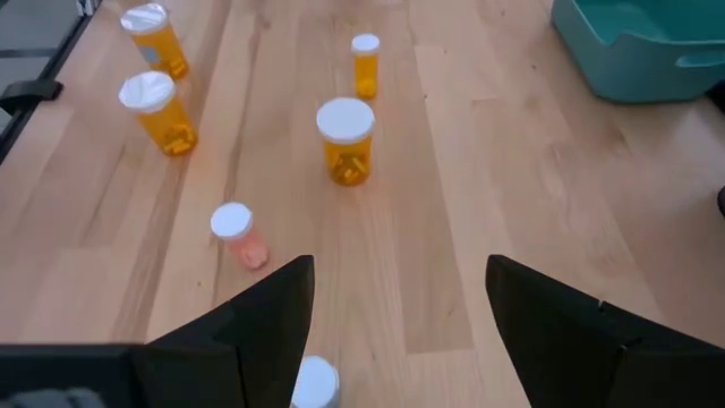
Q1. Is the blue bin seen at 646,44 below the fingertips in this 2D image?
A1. No.

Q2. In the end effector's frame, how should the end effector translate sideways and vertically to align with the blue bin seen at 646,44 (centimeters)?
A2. Shift 23.8 cm to the right and 7.6 cm up.

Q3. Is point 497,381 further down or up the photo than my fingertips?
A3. In the photo, point 497,381 appears further down.

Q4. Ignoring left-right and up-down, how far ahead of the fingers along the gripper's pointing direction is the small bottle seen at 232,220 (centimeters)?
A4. Approximately 12.8 cm.

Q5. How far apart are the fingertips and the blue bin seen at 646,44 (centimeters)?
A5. Something like 35.7 cm.

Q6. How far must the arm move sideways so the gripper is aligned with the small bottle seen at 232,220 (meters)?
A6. From here, 0.098 m to the left.

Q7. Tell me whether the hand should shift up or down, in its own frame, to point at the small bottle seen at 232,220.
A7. It's down in the gripper's frame.

